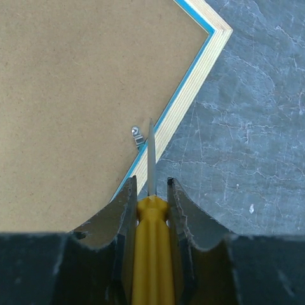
1. What's the z-distance of the metal clip near (138, 135) from the camera?
0.233 metres
2. Quick one: depth of the spot at (19, 129)?
0.199 metres
3. Looking at this photo, what's the depth of the spot at (271, 21)?
0.295 metres
4. What's the distance to the spot at (195, 57) from the camera position?
0.249 metres
5. Which one is deeper in the image, the spot at (13, 145) or the spot at (291, 65)?
the spot at (291, 65)
6. please estimate depth for the spot at (300, 208)
0.332 metres
